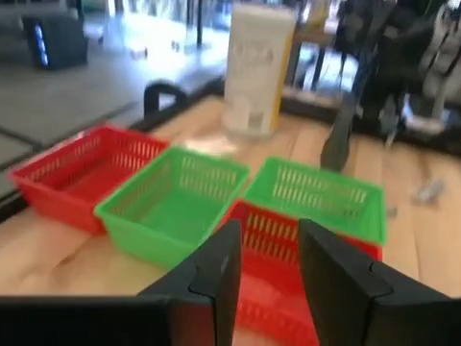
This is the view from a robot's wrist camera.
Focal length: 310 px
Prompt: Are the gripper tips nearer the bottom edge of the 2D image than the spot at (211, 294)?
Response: No.

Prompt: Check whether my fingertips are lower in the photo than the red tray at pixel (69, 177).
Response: Yes.

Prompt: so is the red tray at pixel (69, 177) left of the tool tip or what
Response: Yes

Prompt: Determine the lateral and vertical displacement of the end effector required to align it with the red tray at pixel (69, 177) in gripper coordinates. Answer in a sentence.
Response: In the gripper's frame, pointing the fingers straight at the red tray at pixel (69, 177) calls for a shift of 24.1 centimetres to the left and 8.4 centimetres down.

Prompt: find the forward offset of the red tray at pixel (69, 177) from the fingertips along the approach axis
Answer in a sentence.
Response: Projected onto the approach axis, the distance from the fingertips to the red tray at pixel (69, 177) comes to 28.0 centimetres.

